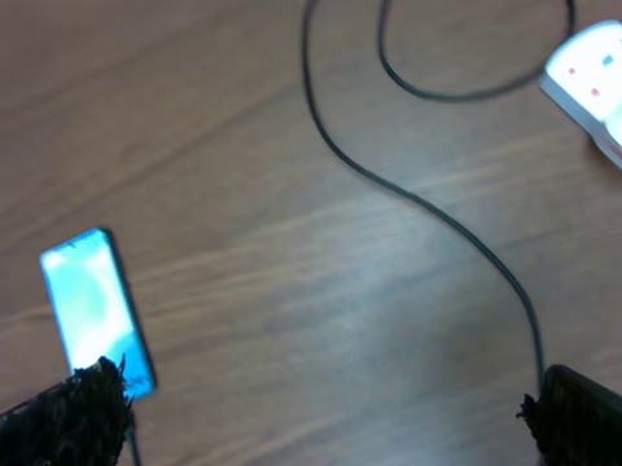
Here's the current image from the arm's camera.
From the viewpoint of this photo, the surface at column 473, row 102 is 33.5 centimeters away.
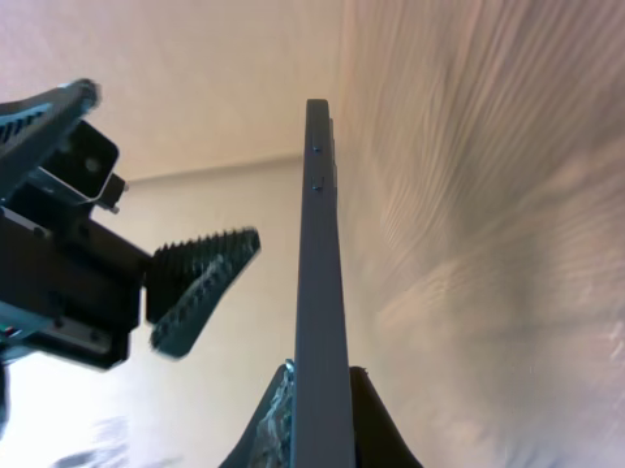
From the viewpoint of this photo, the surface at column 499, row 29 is 24.2 centimeters away.
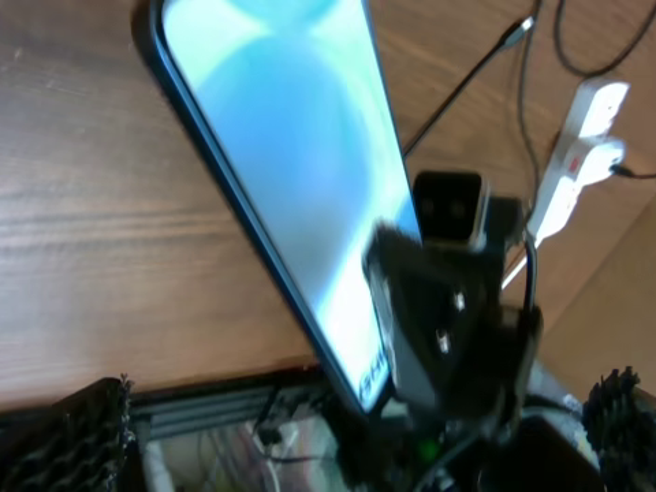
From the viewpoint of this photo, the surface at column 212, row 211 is 34.9 centimeters away.
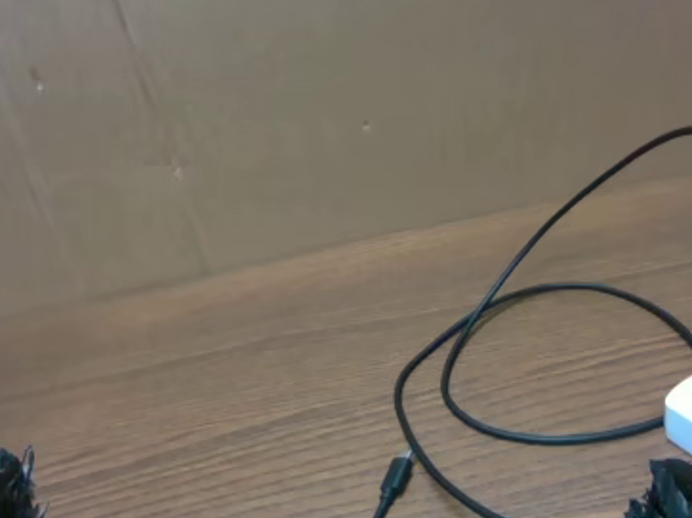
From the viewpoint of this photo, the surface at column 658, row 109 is 59.7 centimeters away.
